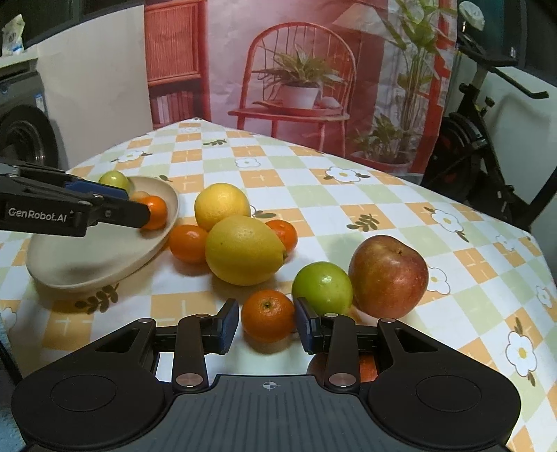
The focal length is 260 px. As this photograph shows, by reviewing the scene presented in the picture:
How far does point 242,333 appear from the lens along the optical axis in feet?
0.611

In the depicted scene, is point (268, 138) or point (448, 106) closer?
point (268, 138)

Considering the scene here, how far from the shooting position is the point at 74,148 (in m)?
1.012

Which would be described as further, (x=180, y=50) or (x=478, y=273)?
(x=180, y=50)

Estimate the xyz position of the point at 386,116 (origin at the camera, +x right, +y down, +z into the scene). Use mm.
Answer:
(509, -532, 918)

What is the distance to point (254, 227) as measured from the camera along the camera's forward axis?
0.200m

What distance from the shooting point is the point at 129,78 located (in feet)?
2.881

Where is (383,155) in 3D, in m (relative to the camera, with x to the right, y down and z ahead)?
(0.531, -0.394, 1.043)

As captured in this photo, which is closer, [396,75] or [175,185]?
[175,185]

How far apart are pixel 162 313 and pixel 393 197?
0.345 metres

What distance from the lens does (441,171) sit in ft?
3.547

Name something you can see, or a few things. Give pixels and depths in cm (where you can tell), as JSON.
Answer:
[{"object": "small mandarin", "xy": [268, 315], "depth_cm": 14.6}, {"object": "red apple", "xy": [388, 276], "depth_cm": 16.5}, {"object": "green apple", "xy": [322, 288], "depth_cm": 17.2}, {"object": "washing machine", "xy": [21, 132]}, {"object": "reddish fruit", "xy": [366, 369]}]

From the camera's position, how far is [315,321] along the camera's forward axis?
0.341ft

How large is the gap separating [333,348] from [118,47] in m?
1.324

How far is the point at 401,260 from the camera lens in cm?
16.8

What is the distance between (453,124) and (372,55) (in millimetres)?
564

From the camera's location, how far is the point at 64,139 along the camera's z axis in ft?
3.155

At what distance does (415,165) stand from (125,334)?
135.3 centimetres
